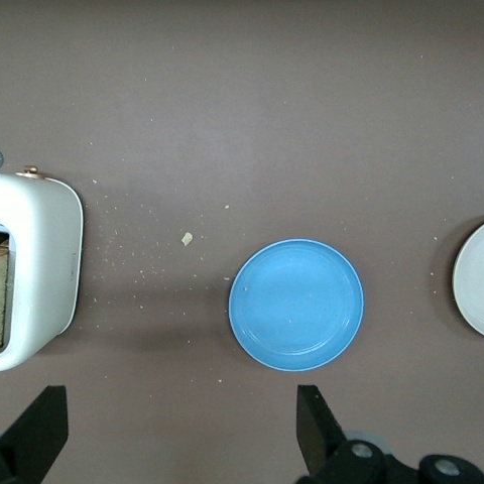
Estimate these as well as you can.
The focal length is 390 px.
(1) If the camera pans left, will the toaster drift toward the middle of the frame?
Solution: Yes
(2) In a 1x2 grid whose cells are indexed by decreasing x, which cell contains the toaster, column 1 or column 0?
Solution: Column 1
